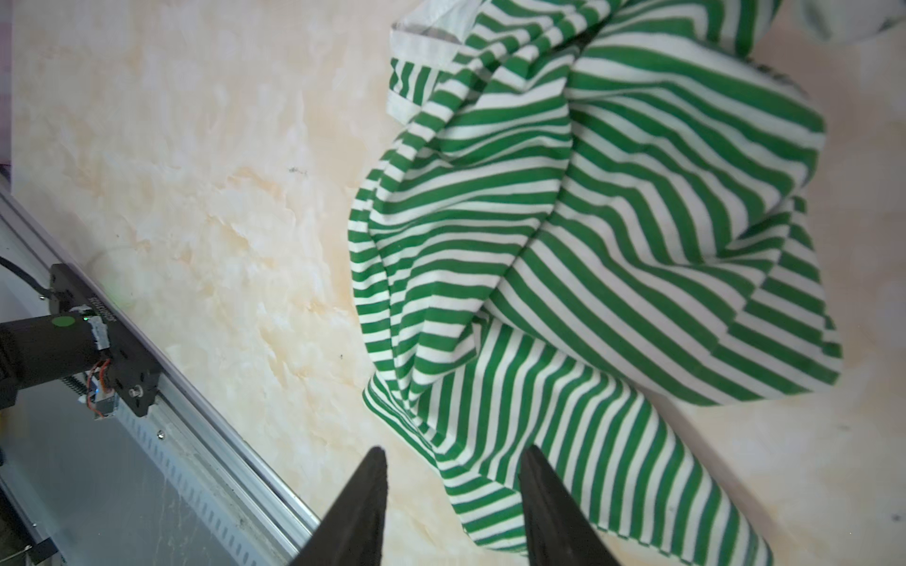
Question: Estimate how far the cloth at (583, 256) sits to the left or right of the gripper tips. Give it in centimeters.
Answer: Right: 5.8 cm

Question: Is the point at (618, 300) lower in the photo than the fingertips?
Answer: No

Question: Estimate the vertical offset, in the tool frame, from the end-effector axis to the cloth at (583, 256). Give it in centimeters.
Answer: Up: 3.6 cm

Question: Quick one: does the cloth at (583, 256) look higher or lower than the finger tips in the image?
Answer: Higher

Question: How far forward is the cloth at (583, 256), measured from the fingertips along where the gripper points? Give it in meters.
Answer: 0.062 m

